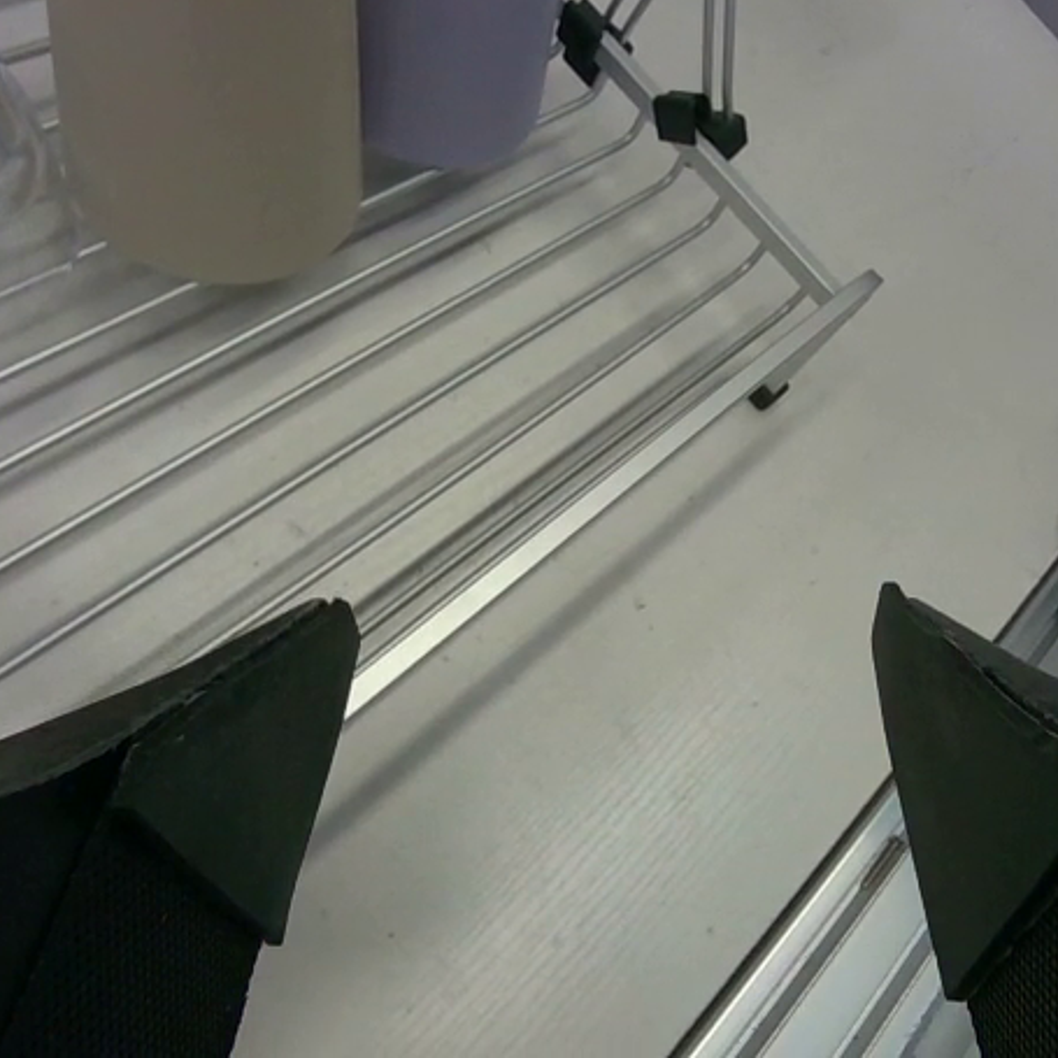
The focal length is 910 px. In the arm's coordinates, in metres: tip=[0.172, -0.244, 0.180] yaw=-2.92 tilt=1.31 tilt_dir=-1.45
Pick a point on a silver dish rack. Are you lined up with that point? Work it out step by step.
Silver dish rack: at (145, 459)
Going straight down, the gripper lands at: (435, 799)
Gap right in the picture ≈ -0.105 m
Gap up in the picture ≈ 0.101 m
Picture right, in the arm's axes = (cos(yaw), sin(yaw)) = (cos(-2.92), sin(-2.92)) = (-0.976, -0.220)
Picture up, in the arm's axes = (-sin(yaw), cos(yaw)) = (0.220, -0.976)
Move = gap right × picture right + gap up × picture up = -0.105 × (-0.976, -0.220) + 0.101 × (0.220, -0.976) = (0.125, -0.075) m
Target = tip + move = (0.172, -0.244) + (0.125, -0.075) = (0.297, -0.319) m
Length of the move = √(0.125² + (-0.075)²) = 0.146 m
Lined up (within 0.02 m)? 0.146 ≥ 0.02, so no
